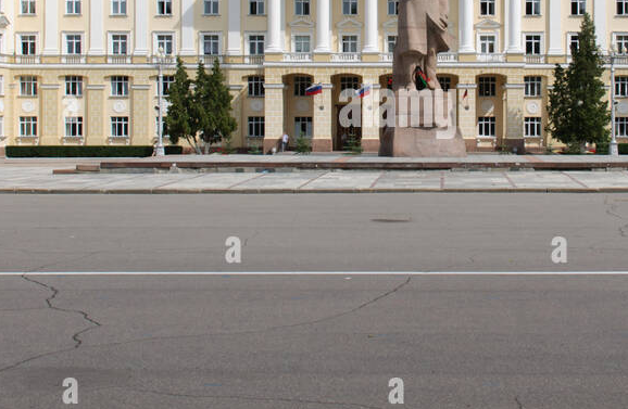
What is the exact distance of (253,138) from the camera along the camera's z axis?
78.2 meters

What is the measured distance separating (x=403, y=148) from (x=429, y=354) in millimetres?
28462

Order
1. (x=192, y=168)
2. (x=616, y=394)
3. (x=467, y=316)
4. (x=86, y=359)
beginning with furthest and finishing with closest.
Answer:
(x=192, y=168) > (x=467, y=316) > (x=86, y=359) > (x=616, y=394)

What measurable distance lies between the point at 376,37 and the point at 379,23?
105 inches

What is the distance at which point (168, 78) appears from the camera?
75.9 m

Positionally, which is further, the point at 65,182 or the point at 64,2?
the point at 64,2

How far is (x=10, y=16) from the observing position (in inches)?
3124

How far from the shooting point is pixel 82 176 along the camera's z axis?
35561mm

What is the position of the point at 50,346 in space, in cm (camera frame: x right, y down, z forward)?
(-210, 113, 803)

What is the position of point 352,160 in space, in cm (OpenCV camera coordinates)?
(142, -163, 3519)

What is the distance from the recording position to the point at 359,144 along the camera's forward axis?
69.7 m

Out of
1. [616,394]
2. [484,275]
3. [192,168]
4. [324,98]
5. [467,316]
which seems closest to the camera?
[616,394]

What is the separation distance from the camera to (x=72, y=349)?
7.91 meters

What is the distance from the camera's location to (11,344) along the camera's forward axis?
814 centimetres

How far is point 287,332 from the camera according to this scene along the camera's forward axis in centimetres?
838

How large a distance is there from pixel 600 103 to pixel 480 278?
52572 mm

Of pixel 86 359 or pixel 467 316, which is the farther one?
pixel 467 316

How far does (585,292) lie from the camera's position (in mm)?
10069

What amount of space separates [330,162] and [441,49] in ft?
19.4

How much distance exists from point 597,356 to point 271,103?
69614 mm

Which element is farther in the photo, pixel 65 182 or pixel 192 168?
pixel 192 168

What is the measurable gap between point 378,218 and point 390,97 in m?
17.7

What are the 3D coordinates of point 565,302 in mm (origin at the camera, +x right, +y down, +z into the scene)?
(2512, 977, 9529)
